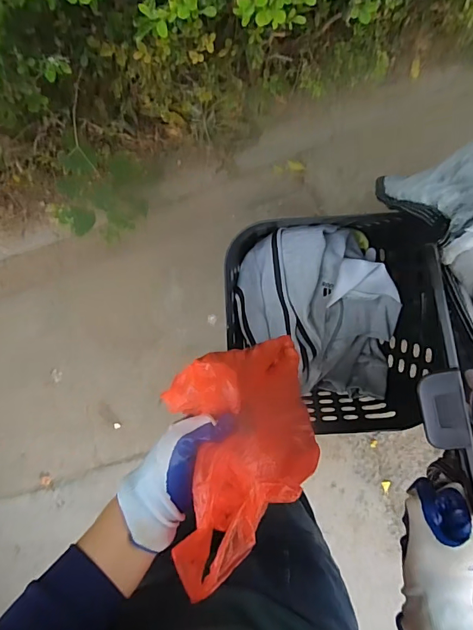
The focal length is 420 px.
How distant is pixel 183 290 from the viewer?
54.52 inches

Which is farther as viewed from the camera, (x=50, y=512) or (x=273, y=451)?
(x=50, y=512)

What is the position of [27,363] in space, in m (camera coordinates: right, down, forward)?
(-0.714, 0.164, 1.441)

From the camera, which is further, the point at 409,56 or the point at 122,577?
the point at 409,56

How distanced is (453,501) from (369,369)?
396 millimetres

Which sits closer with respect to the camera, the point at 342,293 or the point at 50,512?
the point at 342,293

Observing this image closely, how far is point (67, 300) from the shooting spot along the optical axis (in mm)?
1380

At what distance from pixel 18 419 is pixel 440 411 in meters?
1.48

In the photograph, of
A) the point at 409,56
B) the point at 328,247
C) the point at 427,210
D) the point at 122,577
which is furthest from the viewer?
the point at 409,56

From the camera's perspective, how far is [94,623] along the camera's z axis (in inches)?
14.11

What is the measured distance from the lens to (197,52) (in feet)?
1.75

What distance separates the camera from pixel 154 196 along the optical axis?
1.29 meters

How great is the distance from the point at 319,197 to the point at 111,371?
89.2cm

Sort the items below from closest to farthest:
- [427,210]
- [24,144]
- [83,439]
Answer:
[427,210], [24,144], [83,439]

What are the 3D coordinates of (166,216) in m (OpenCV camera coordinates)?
(-0.221, -0.308, 1.324)

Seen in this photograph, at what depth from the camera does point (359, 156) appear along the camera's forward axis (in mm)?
1310

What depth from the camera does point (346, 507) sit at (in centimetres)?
139.3

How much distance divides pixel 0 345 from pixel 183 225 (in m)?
0.75

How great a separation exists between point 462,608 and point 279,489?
188mm

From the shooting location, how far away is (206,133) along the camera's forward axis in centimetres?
117.4

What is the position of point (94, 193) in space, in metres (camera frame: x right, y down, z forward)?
(-0.384, -0.330, 1.140)

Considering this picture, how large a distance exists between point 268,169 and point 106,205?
1.637 ft

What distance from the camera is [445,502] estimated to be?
393 mm
